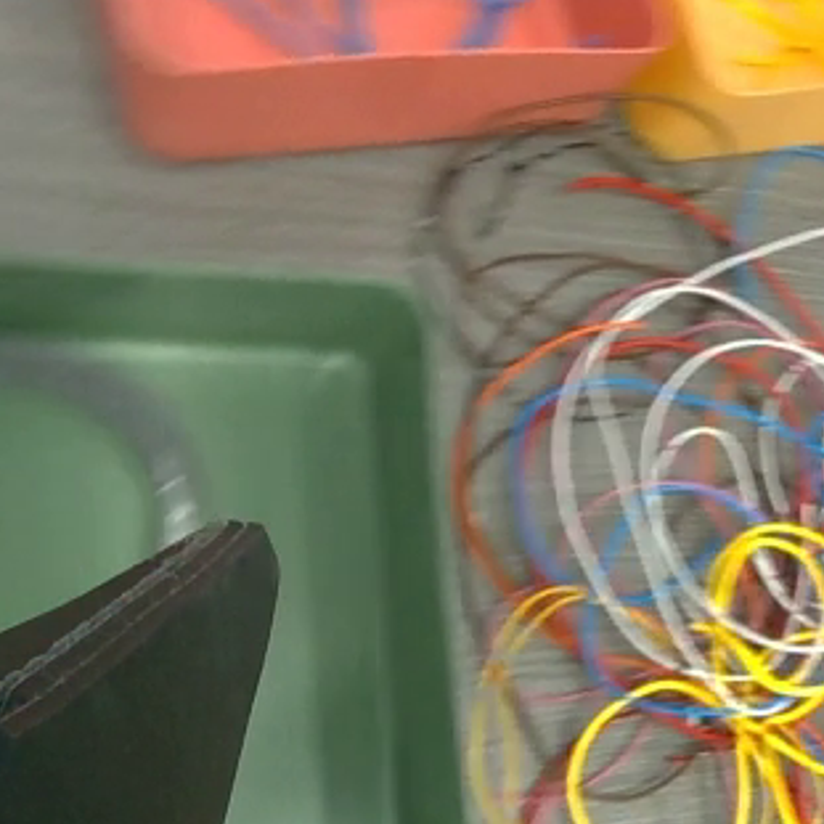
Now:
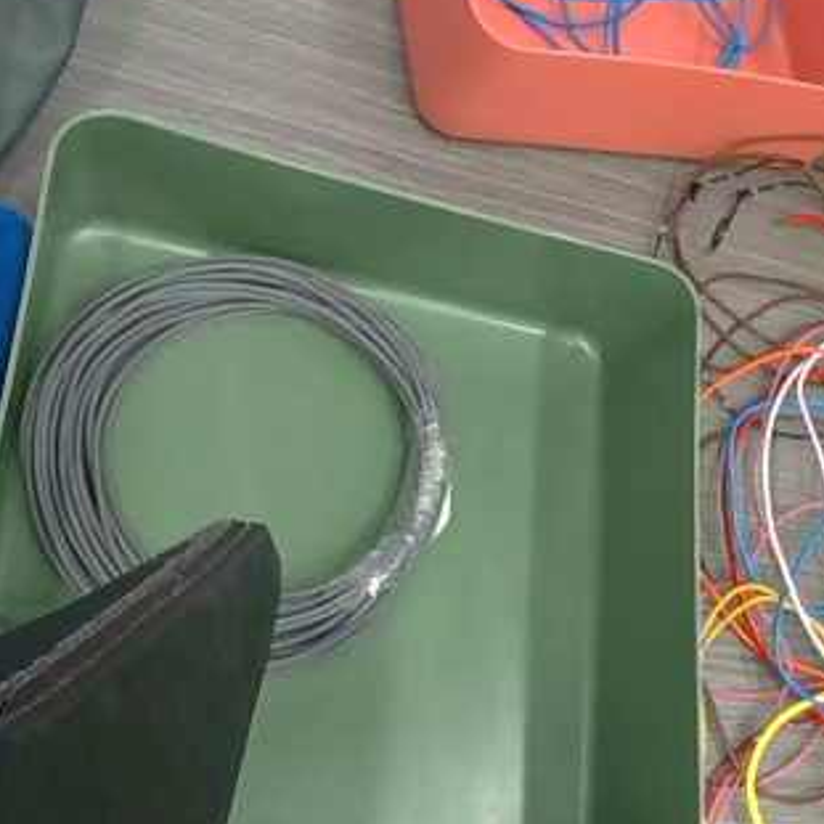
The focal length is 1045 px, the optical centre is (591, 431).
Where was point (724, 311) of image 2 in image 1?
[508, 296]
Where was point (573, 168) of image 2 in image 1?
[319, 170]
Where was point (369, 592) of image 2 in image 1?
hidden
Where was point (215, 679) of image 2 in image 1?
on the gripper
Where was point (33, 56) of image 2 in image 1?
out of view
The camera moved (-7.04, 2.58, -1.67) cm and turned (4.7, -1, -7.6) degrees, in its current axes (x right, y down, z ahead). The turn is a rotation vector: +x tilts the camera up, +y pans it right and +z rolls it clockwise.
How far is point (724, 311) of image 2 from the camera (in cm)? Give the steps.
Match in image 1: (508, 296)
Lens distortion: small
Corrected for the turn = (508, 296) rotated by (-4.7, 1, 7.6) degrees = (540, 374)
Shift in x = 540 - 724 = -184 px
Pixels from centre = 540 - 591 = -51 px
Depth = (focal length · move right - pixels from centre · move ahead) / shift = (1045 · (-7.04) - (-51) · (-1.67)) / (-184) = (-7356.8 - 85.17) / (-184) = -7441.97 / (-184) = 40.4 cm
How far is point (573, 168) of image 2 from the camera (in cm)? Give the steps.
Match in image 1: (319, 170)
Lens distortion: small
Corrected for the turn = (319, 170) rotated by (-4.7, 1, 7.6) degrees = (373, 229)
Shift in x = 373 - 573 = -200 px
Pixels from centre = 373 - 591 = -218 px
Depth = (focal length · move right - pixels from centre · move ahead) / shift = (1045 · (-7.04) - (-218) · (-1.67)) / (-200) = (-7356.8 - 364.06) / (-200) = -7720.86 / (-200) = 38.6 cm
